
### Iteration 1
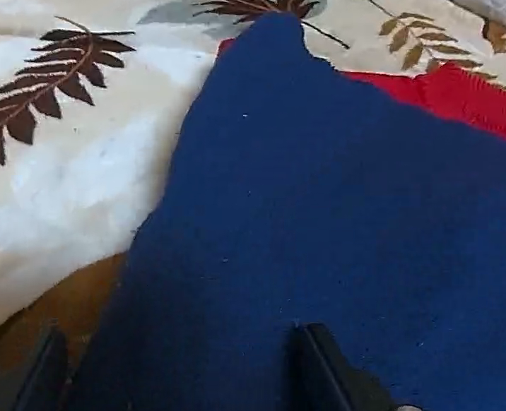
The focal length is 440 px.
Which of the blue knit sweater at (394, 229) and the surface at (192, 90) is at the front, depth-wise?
blue knit sweater at (394, 229)


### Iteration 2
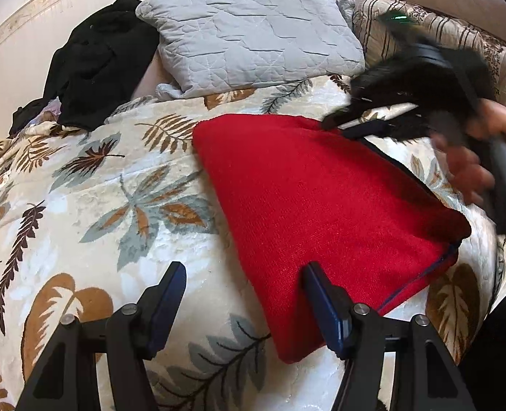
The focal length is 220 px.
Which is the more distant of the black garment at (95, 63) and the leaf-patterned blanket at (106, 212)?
black garment


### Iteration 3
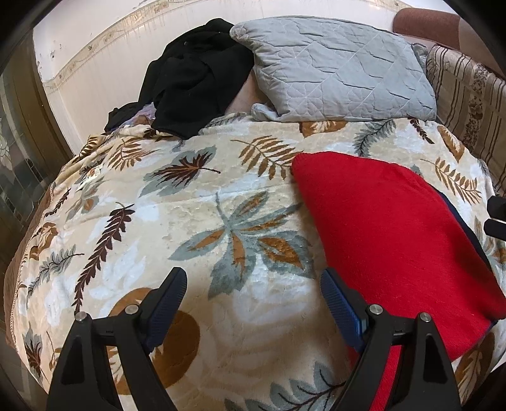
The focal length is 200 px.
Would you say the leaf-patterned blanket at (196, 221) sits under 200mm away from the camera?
No.


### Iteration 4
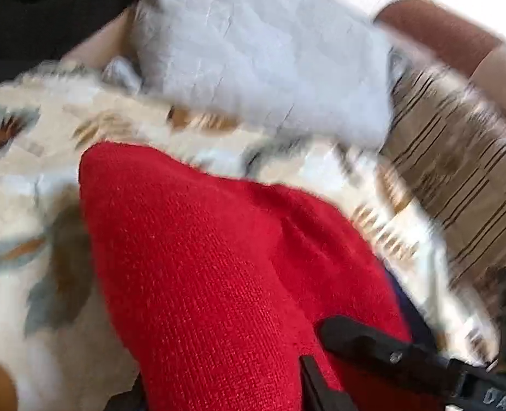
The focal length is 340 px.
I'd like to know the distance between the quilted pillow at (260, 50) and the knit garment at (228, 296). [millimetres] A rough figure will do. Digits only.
497

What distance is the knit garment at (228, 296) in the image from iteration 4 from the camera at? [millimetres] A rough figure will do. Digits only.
101

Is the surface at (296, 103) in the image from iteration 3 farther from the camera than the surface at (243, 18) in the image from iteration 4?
No.

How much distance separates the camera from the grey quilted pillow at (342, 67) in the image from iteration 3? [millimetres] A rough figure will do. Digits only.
315

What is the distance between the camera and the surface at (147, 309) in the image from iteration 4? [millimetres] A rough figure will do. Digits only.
98

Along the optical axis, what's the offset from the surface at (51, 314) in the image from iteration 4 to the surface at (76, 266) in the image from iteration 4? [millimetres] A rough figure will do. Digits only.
39

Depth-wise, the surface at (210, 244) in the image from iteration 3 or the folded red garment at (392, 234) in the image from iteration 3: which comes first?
folded red garment at (392, 234) in the image from iteration 3

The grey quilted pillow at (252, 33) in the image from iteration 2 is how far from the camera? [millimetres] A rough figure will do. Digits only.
398

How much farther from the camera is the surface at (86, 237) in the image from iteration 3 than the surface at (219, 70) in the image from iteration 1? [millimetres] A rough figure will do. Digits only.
59

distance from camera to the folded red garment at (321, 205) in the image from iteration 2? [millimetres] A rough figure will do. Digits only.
153

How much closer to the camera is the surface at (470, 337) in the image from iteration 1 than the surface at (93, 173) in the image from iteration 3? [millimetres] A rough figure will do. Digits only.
255

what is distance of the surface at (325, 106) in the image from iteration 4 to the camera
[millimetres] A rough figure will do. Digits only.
594

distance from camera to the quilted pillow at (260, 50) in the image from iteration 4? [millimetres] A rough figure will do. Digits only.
508

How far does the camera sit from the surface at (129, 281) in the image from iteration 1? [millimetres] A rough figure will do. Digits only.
132

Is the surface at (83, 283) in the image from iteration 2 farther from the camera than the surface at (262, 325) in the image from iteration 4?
Yes.

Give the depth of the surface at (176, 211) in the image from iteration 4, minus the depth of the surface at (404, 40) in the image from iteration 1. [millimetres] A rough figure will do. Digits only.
-198

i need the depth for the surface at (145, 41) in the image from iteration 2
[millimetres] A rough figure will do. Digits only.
410

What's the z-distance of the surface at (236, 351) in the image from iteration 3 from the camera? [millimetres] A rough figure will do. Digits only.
136

